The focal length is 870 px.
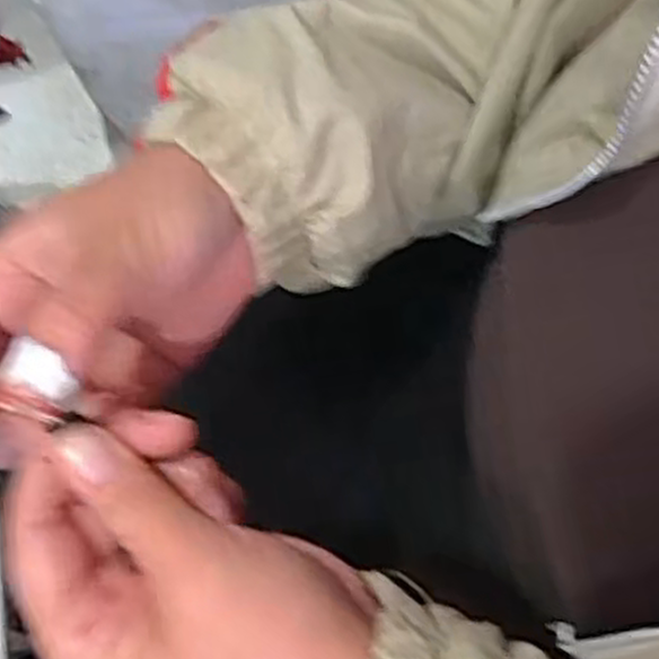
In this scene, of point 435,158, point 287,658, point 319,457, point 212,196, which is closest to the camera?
point 287,658

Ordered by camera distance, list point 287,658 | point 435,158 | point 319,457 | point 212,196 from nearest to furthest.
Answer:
1. point 287,658
2. point 212,196
3. point 435,158
4. point 319,457

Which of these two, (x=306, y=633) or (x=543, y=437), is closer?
(x=306, y=633)

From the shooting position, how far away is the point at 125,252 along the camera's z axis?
0.273 meters

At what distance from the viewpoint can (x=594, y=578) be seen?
10.75 inches

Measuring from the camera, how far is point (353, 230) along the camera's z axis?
32.4 cm

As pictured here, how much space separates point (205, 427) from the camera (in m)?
0.462

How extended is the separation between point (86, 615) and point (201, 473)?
2.17 inches

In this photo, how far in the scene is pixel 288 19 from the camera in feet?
1.015

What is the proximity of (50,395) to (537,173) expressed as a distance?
178mm

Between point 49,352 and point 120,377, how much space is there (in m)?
0.064

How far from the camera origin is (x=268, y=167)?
30.7cm

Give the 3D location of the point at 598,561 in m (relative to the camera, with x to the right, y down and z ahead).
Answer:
(0.084, 0.073, 0.271)

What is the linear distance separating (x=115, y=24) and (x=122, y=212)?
38.6 cm

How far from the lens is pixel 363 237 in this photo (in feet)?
1.090

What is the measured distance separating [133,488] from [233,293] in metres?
0.088

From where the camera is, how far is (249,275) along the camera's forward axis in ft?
1.040

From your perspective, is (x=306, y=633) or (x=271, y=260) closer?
(x=306, y=633)

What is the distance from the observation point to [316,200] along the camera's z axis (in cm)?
31.3

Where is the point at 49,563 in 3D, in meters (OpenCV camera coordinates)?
(-0.079, 0.066, 0.248)

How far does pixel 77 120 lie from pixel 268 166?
831 mm

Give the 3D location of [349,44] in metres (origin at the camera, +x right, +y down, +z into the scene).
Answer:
(0.007, -0.104, 0.320)

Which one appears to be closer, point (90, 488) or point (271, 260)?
point (90, 488)
